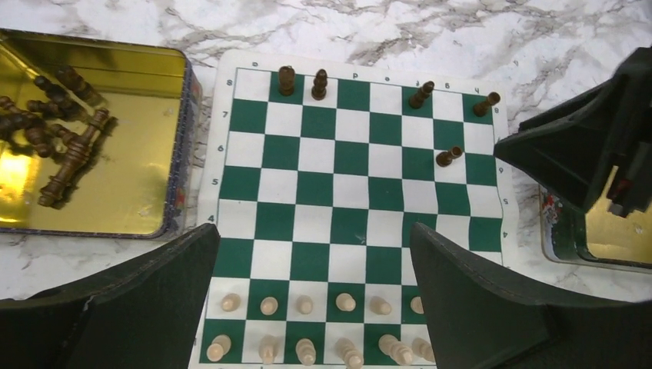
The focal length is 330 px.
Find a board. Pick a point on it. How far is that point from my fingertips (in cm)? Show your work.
Where the fingertips would meet: at (312, 230), depth ≈ 14.9 cm
Board: at (324, 178), depth ≈ 34.5 cm
Forward = object depth - fingertip depth = 34.5 - 14.9 = 19.6 cm
Right of the fingertips ≈ 0.3 cm
Down from the fingertips ≈ -2.9 cm
Straight-line distance = sqrt(forward^2 + right^2 + down^2) = sqrt(19.6^2 + 0.3^2 + (-2.9)^2) = 19.8 cm
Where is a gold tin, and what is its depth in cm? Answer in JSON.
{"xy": [125, 197], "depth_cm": 31.4}
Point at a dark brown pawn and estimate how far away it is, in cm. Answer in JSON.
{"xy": [424, 91], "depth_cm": 34.7}
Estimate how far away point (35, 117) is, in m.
0.313
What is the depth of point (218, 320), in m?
0.301
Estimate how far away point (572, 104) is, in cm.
23.4
